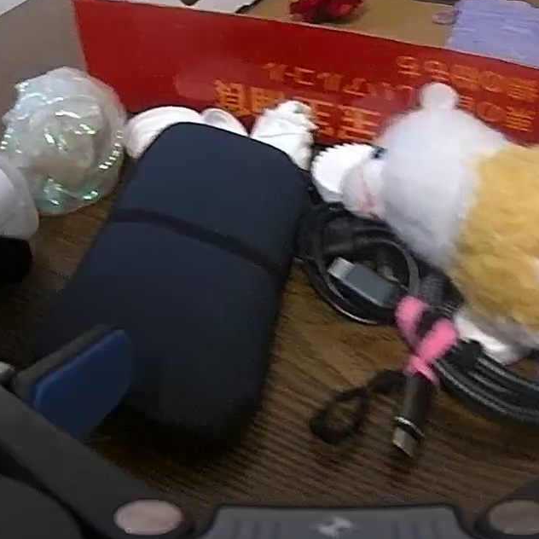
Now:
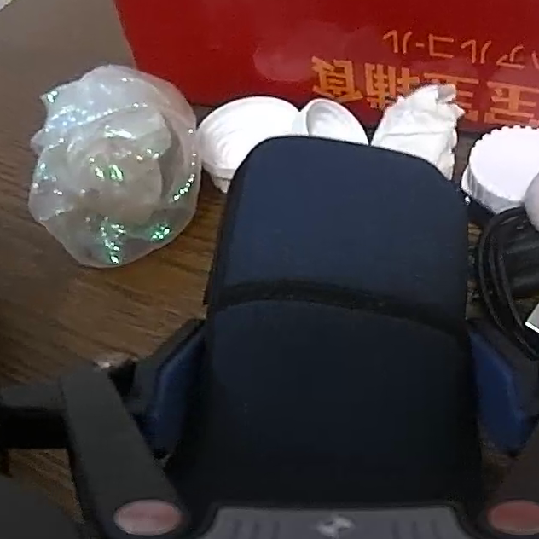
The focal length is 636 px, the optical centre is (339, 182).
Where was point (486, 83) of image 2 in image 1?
[339, 106]
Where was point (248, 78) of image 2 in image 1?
[168, 94]
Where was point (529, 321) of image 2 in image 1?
[330, 269]
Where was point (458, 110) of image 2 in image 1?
[312, 122]
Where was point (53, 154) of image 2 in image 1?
[19, 124]
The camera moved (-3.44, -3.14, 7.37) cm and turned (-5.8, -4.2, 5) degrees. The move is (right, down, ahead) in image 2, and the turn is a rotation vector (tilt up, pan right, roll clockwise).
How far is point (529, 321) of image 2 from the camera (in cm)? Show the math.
Same point in image 1: (330, 269)
Lens distortion: too large to triangulate
Depth ≈ 16.3 cm
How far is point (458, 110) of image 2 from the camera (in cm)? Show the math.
Same point in image 1: (312, 122)
Lens distortion: small
With the camera's turn undone = (312, 122) rotated by (5.8, 4.2, -5) degrees = (351, 57)
Disparity in x = 351 − 458 = -107 px
Pixels from centre = 351 − 339 = 12 px
Depth = (focal length × move right − pixels from centre × move ahead) ÷ disparity = (636 × (-3.44) − 12 × 7.37) ÷ (-107) = (-2187.84 − 88.44) ÷ (-107) = -2276.28 ÷ (-107) = 21.3 cm
